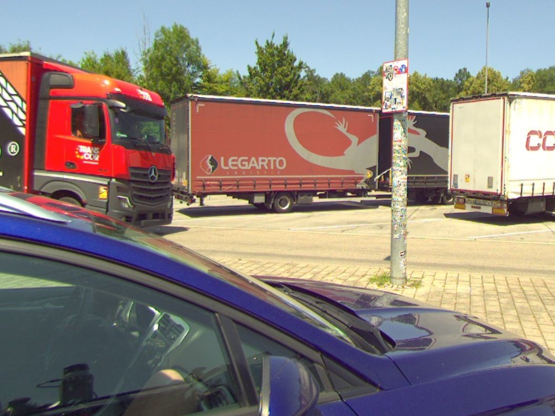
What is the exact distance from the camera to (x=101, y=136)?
12105 millimetres

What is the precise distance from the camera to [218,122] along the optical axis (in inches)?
707

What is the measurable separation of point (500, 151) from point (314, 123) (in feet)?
23.3

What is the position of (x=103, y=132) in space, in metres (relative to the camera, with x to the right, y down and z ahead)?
(-4.35, -1.86, 13.53)

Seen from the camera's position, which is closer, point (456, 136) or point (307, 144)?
point (456, 136)

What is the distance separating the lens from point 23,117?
12.2m

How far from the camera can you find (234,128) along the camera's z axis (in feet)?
59.8

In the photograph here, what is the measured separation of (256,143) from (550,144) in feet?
32.7

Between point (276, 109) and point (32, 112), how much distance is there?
8725mm

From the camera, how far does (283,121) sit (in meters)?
19.0

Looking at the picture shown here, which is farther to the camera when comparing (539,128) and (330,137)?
(330,137)

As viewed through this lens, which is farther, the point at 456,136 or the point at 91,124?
the point at 456,136

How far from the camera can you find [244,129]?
18379 mm

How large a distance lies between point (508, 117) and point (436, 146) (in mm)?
7096

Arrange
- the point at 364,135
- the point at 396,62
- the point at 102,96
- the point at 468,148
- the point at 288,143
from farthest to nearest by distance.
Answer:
the point at 364,135 → the point at 288,143 → the point at 468,148 → the point at 102,96 → the point at 396,62

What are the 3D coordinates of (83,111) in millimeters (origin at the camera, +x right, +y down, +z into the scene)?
(-4228, -2065, 11797)

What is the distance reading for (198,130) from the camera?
58.0 ft

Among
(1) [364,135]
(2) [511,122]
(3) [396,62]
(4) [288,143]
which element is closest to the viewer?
(3) [396,62]

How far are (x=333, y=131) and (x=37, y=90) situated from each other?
10789mm

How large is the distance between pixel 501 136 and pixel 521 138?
0.84 meters

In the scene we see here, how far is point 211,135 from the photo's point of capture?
1791cm

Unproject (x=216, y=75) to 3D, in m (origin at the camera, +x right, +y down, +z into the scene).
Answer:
(-5.04, -10.77, 43.85)

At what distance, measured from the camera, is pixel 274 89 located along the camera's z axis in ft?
147
